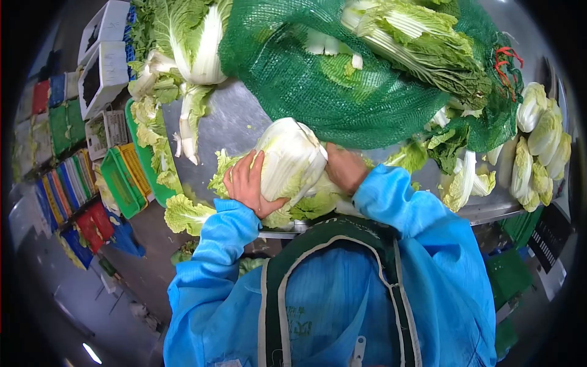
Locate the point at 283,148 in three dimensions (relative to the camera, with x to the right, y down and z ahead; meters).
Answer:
(-0.022, -0.066, 0.335)

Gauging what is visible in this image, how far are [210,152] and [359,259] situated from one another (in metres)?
0.411

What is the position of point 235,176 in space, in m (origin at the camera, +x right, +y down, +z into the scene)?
(-0.121, -0.018, 0.366)

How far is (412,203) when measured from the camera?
0.275 m

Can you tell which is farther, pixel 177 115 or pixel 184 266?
pixel 177 115

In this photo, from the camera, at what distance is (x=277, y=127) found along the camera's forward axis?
0.350m

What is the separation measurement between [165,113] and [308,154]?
15.67 inches

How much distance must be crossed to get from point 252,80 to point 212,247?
0.322 metres

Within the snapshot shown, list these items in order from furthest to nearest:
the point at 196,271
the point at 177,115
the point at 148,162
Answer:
the point at 148,162
the point at 177,115
the point at 196,271

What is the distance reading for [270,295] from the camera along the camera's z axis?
19.3 cm

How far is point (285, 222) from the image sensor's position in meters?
0.441

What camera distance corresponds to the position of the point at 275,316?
0.532 ft

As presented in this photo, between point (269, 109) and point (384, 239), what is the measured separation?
1.081 ft

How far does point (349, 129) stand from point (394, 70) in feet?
0.516

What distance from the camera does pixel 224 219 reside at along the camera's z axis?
35.0 centimetres

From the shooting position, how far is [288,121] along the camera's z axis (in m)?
0.345

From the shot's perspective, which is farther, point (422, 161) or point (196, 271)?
point (422, 161)

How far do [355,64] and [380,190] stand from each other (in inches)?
8.73

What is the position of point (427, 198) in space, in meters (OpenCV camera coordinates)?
(0.231, 0.024, 0.270)

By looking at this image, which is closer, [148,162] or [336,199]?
[336,199]

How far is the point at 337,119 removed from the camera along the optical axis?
32.8 cm

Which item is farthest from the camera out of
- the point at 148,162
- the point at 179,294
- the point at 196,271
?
the point at 148,162

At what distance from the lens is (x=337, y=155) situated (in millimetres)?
345
